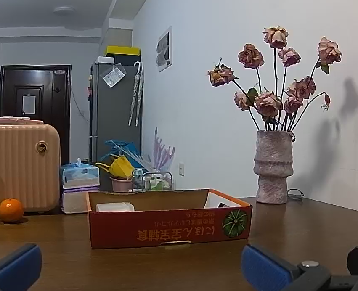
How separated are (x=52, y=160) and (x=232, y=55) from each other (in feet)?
4.017

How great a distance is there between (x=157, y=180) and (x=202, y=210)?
185.4cm

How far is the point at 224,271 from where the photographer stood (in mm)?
457

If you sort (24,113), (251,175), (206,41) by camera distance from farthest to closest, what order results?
(24,113), (206,41), (251,175)

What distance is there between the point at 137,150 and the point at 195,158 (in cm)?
145.6

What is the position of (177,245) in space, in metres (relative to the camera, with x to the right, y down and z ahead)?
(-0.001, 0.189, 0.574)

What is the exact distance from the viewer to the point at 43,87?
459.4 centimetres

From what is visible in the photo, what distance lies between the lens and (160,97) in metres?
2.846

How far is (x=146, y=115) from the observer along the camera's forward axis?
323.5 cm

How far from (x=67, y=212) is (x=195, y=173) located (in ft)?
4.614

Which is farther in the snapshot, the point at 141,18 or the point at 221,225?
the point at 141,18

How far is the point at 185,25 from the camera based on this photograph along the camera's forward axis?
7.476 feet

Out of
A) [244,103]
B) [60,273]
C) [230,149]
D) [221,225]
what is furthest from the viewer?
[230,149]

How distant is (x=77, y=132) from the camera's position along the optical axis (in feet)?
15.737

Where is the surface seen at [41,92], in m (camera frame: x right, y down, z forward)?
(-2.143, -0.864, 4.581)

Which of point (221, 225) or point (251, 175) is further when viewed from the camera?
point (251, 175)

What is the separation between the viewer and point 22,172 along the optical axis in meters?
0.719

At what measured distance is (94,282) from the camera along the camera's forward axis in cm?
39.8

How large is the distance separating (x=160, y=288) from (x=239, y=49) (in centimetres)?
142.6

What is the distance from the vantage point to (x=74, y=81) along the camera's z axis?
4.757m

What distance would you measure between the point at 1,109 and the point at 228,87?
4.023m

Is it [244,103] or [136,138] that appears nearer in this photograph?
[244,103]

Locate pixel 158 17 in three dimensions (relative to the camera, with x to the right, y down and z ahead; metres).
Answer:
(-0.174, -1.256, 2.911)
